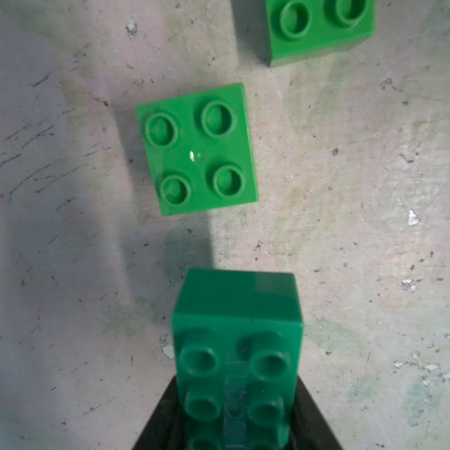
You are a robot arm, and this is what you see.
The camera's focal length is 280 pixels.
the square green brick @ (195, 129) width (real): 3.0 cm.
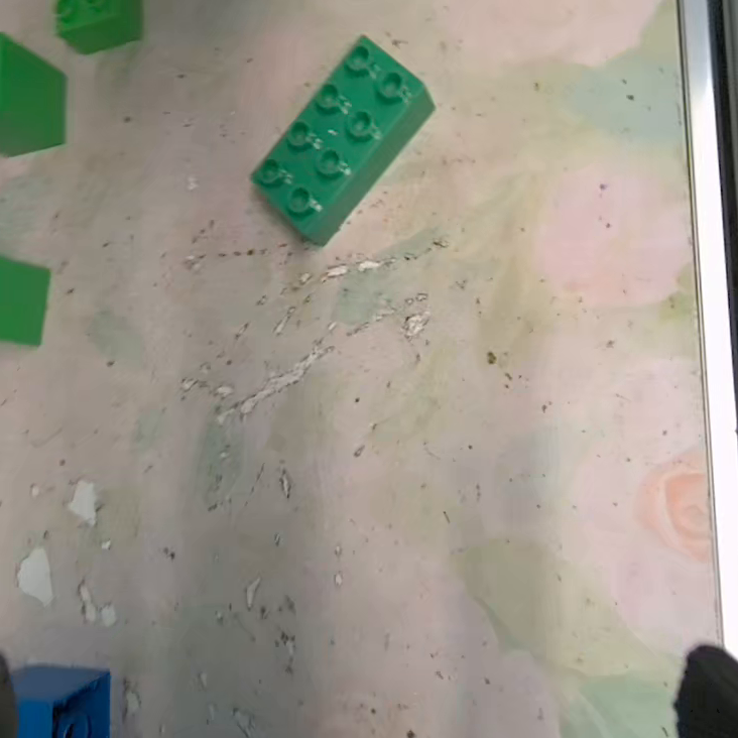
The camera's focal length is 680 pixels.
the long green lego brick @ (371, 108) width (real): 3.4 cm.
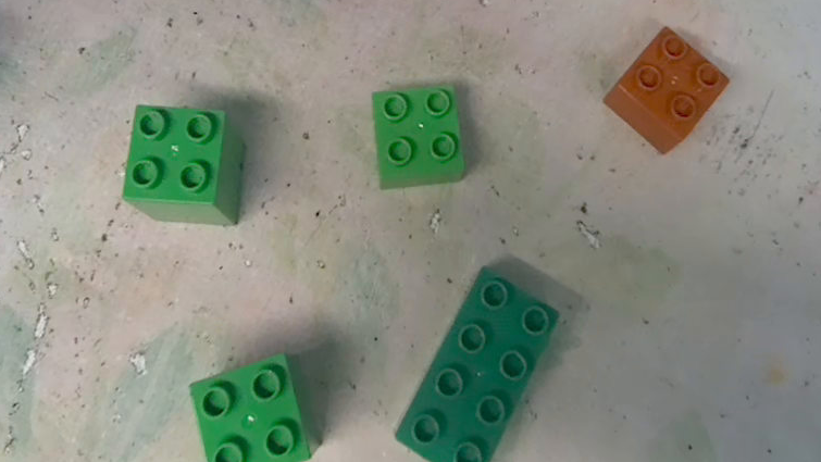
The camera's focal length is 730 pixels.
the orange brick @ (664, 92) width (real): 3.0 cm.
